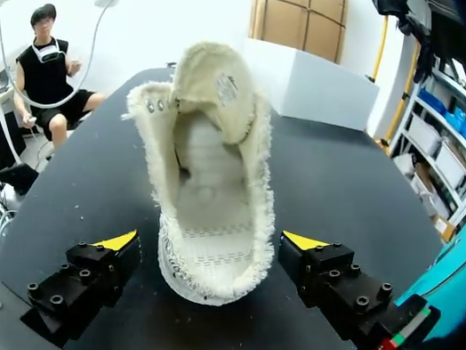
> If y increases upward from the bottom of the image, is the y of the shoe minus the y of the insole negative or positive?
Positive
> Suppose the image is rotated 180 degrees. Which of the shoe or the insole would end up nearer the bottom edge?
The shoe
